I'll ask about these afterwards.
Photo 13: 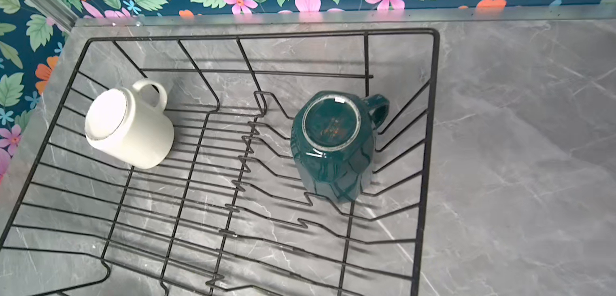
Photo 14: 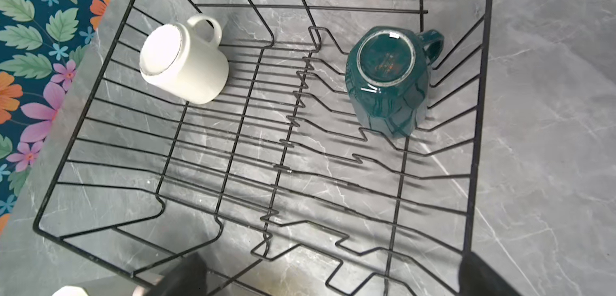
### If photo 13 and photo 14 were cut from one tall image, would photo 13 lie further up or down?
up

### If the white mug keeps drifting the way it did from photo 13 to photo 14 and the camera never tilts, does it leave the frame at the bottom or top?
top

